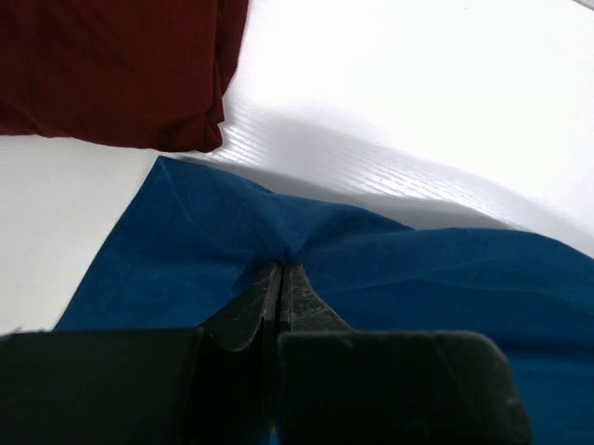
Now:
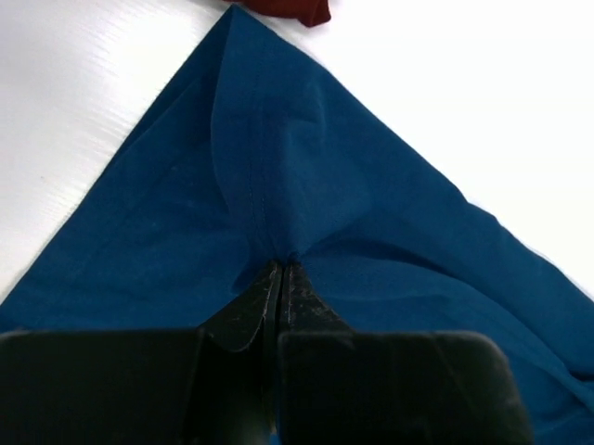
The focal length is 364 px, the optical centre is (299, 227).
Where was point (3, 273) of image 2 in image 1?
hidden
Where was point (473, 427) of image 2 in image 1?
on the gripper
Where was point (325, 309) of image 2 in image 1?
on the gripper
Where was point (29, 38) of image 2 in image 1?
[15, 194]
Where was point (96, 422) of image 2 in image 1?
on the gripper
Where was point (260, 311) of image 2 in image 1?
on the gripper
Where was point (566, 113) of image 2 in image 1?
[481, 174]
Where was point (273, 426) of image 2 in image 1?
on the gripper
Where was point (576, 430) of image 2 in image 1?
out of view
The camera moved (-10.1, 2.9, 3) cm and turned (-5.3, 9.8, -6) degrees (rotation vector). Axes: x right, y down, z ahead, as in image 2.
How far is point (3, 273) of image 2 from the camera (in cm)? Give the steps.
In image 1: hidden, so can't triangulate
Estimated depth ≈ 22.2 cm
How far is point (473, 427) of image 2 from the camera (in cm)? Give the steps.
In image 1: it moves with the camera, so can't triangulate
Estimated depth ≈ 2.8 cm
